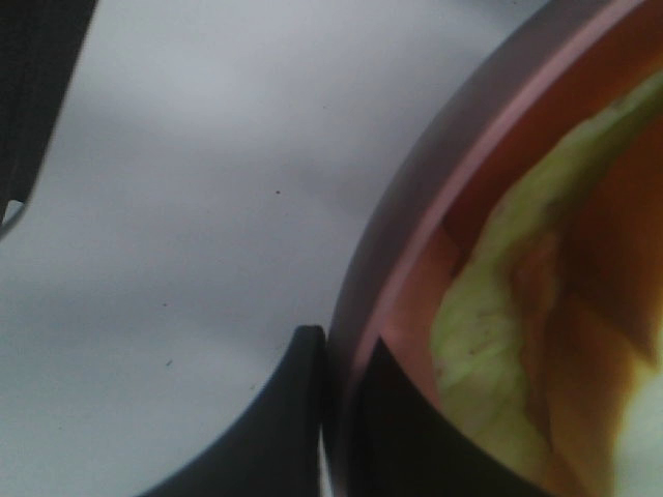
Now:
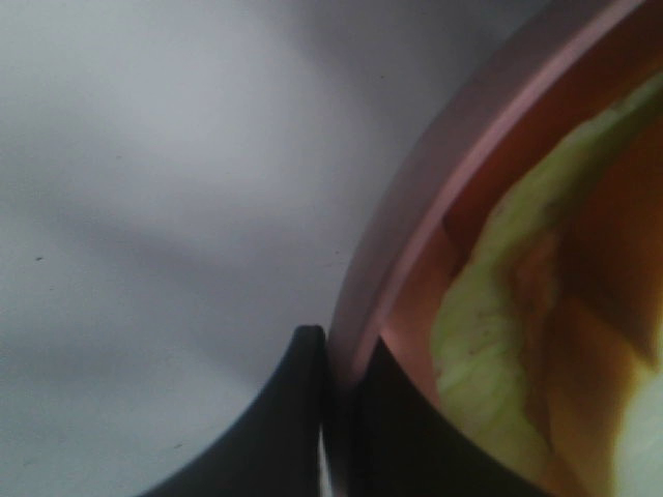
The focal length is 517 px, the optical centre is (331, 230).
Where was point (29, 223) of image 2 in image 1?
[283, 166]
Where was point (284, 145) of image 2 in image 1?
[451, 75]
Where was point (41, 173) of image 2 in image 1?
[289, 127]
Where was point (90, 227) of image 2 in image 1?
[321, 163]
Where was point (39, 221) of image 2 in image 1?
[289, 163]
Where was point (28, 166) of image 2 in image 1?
[281, 123]
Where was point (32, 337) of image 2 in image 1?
[288, 251]
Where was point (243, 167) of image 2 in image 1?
[422, 98]
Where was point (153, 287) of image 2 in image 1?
[363, 205]
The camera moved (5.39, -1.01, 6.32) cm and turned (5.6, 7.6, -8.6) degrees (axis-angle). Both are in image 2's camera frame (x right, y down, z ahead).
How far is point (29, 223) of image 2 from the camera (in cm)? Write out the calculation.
Same point in image 1: (283, 166)
Lens distortion: small
Corrected for the turn = (283, 166) rotated by (-5.6, -7.6, 8.6) degrees = (220, 204)
Parallax in x = 220 - 29 = 191 px
Pixels from centre = 220 - 331 = -111 px
Depth = (focal length · move right - pixels from centre · move ahead) / parallax = (517 · 5.39 - (-111) · 6.32) / 191 = (2786.63 - (-701.52)) / 191 = 3488.15 / 191 = 18.3 cm
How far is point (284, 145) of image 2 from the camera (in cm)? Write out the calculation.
Same point in image 1: (451, 75)
Lens distortion: small
Corrected for the turn = (451, 75) rotated by (-5.6, -7.6, 8.6) degrees = (396, 145)
Parallax in x = 396 - 284 = 112 px
Pixels from centre = 396 - 331 = 65 px
Depth = (focal length · move right - pixels from centre · move ahead) / parallax = (517 · 5.39 - 65 · 6.32) / 112 = (2786.63 - 410.8) / 112 = 2375.83 / 112 = 21.2 cm
